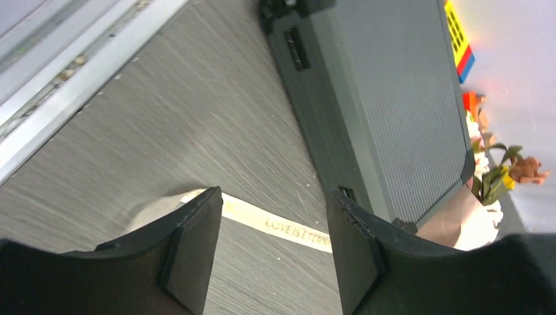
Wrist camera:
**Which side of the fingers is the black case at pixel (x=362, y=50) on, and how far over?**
87 mm to the right

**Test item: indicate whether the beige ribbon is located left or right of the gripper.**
left

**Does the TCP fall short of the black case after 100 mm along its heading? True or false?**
true

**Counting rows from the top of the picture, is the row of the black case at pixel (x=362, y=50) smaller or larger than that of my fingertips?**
smaller

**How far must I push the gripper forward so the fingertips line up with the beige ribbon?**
83 mm

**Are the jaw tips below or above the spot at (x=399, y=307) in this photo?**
above

